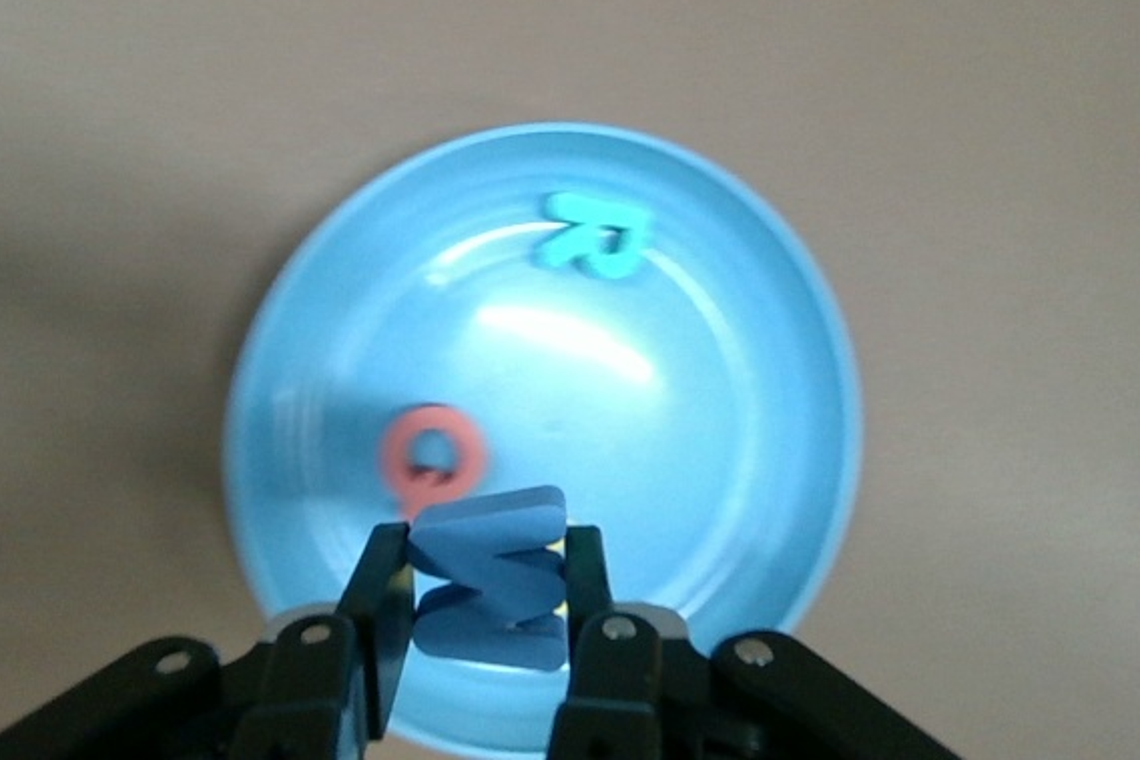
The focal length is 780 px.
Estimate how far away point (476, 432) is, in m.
0.248
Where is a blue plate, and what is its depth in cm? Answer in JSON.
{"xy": [661, 373], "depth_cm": 26.3}
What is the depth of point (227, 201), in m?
0.239
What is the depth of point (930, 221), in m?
0.291
